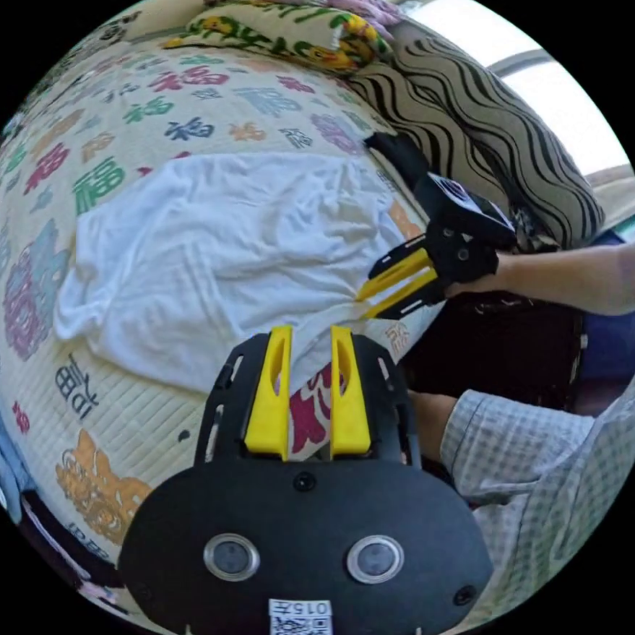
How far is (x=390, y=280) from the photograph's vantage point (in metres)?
0.218

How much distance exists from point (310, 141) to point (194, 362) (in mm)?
406

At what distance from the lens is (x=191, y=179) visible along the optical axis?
191 mm

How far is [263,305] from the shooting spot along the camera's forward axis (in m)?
0.214

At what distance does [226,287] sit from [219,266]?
26 mm

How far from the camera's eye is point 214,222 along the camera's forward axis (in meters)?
0.200

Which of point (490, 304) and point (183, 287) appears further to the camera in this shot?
point (490, 304)

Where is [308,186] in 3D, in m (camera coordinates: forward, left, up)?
(0.271, 0.011, 0.198)

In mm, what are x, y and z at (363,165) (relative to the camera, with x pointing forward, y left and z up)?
(350, -98, 318)

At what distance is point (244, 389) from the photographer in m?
0.078

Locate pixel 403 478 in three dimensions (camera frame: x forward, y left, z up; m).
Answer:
(0.044, -0.025, -0.046)

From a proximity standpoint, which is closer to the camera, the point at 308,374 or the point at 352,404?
the point at 352,404

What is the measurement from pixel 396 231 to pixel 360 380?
353mm

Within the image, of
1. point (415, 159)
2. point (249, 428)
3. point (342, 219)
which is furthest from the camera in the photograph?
point (415, 159)

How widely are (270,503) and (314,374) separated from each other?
7.56 inches

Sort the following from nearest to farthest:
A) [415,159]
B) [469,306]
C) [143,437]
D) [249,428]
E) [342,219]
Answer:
[249,428]
[143,437]
[342,219]
[415,159]
[469,306]

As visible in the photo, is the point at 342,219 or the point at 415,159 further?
the point at 415,159

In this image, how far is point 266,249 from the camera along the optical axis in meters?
0.226

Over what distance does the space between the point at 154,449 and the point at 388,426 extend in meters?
0.230

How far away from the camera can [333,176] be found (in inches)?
11.80

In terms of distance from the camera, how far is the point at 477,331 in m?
0.489

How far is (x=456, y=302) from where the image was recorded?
54.8cm
